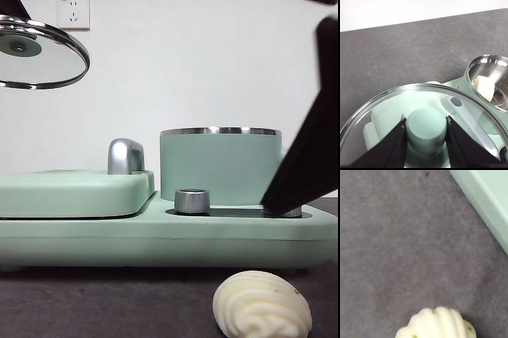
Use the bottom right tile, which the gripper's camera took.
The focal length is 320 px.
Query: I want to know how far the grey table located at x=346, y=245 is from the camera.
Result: approximately 9.2 in
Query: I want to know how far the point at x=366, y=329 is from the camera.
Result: approximately 8.1 in
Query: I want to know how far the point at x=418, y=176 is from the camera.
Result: approximately 10.1 in
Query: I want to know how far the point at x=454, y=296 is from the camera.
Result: approximately 8.3 in
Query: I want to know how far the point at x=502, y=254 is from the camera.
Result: approximately 8.8 in
